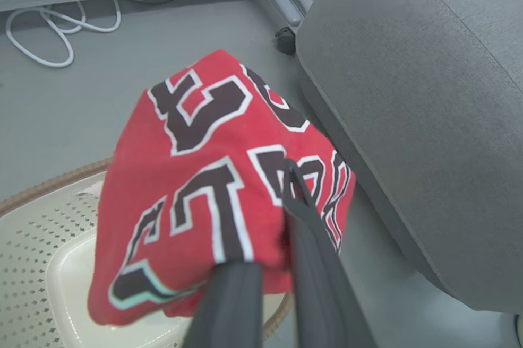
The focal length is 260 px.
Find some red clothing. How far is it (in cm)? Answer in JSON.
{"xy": [191, 211], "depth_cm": 7.1}
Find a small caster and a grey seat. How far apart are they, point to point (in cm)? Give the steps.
Small caster: at (284, 35), depth ~ 63.0 cm
Grey seat: at (472, 125), depth ~ 28.8 cm
Offset in the image plane ~ 32.8 cm
Depth offset = 63.0 - 28.8 = 34.2 cm
Distance = sqrt(offset in the image plane**2 + depth offset**2) = sqrt(32.8**2 + 34.2**2) = 47.4 cm
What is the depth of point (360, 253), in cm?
48.9
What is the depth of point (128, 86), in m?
0.48
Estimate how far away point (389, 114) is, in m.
0.36
